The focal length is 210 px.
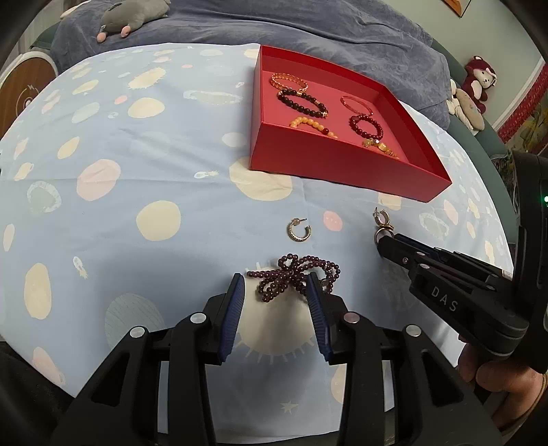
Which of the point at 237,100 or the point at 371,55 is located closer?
the point at 237,100

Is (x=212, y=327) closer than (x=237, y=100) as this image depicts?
Yes

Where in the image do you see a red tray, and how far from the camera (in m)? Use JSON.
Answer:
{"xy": [342, 168], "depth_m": 0.175}

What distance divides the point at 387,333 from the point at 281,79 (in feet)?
1.140

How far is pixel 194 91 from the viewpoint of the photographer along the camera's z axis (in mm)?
216

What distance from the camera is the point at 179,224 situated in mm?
139

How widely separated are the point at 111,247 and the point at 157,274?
1.66 inches

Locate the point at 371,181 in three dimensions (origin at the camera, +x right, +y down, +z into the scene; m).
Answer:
(0.096, -0.041, 0.192)

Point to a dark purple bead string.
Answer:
(294, 278)

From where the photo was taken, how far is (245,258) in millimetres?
140

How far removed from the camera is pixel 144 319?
103 millimetres

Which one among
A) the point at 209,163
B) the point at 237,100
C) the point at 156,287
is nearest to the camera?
the point at 156,287

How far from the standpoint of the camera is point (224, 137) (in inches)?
7.39

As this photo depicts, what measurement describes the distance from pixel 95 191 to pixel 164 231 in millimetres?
81

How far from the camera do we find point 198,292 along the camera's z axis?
0.400ft

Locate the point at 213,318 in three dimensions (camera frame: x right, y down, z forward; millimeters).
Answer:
(-26, 41, 81)

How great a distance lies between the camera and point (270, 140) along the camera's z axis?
0.146 metres

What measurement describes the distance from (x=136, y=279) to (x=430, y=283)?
17.8 cm

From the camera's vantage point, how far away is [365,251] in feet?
0.553
